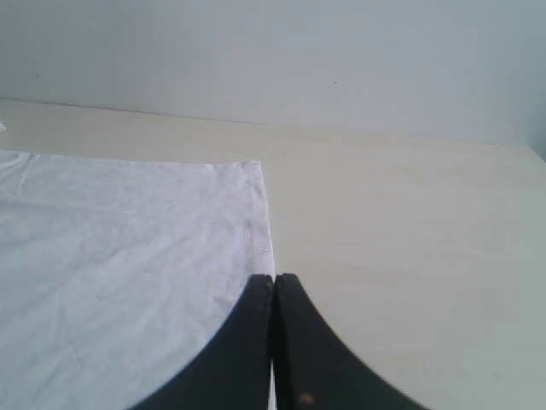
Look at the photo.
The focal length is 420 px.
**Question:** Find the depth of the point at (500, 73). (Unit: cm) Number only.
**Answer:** 62.3

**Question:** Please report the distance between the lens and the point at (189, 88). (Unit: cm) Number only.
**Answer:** 65.4

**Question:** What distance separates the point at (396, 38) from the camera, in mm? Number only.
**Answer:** 599

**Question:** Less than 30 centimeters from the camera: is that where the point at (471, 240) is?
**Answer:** No.

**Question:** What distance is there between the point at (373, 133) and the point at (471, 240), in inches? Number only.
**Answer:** 10.6

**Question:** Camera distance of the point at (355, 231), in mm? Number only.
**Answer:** 457

